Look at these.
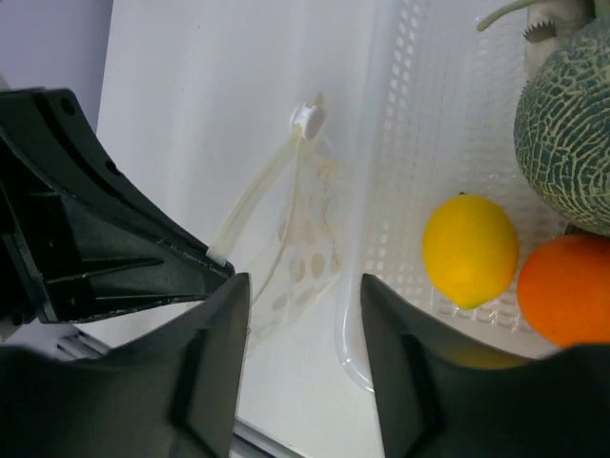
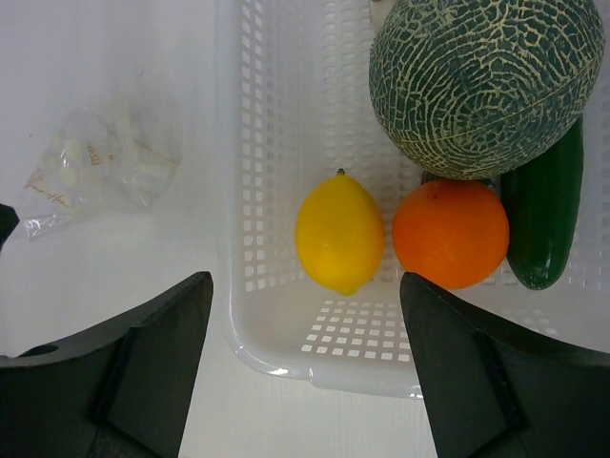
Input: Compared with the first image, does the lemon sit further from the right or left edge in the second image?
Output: right
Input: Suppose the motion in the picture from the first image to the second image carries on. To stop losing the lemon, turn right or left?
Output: left
